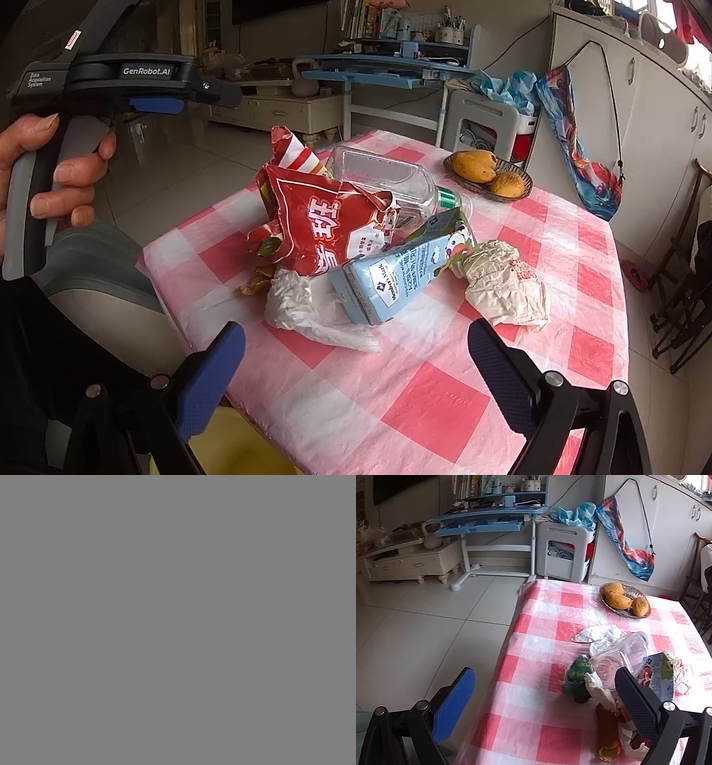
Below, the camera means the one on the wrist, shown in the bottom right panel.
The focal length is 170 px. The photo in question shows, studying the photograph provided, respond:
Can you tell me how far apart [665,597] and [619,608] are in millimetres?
1275

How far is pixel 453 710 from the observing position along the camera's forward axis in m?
0.08

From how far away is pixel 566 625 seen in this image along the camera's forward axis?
1.177 feet

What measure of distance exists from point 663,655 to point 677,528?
127.7 cm

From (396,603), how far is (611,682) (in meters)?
1.61

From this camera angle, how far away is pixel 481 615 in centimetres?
104.0

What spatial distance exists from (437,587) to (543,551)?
914mm

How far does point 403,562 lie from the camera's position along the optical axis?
3.984 feet

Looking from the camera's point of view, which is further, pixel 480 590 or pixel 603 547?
pixel 480 590

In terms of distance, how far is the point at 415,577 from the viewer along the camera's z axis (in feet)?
4.28

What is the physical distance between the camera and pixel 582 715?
0.707 feet

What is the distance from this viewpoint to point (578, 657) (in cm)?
24.8

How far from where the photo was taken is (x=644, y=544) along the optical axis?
38.54 inches

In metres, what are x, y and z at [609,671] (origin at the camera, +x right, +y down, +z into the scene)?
(0.102, 0.070, 0.213)

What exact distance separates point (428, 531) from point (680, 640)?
1621mm

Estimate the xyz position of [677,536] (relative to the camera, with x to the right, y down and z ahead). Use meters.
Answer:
(1.076, -0.638, 0.869)

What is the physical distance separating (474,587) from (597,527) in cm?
100.0

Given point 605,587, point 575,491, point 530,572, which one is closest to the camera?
point 605,587

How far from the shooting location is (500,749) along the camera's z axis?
0.17m

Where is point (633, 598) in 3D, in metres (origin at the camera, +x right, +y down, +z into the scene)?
(0.267, -0.058, 0.410)

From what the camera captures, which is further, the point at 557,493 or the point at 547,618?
the point at 557,493

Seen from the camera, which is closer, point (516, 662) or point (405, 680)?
point (516, 662)

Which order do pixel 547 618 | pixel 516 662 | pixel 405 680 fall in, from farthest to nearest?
pixel 405 680, pixel 547 618, pixel 516 662
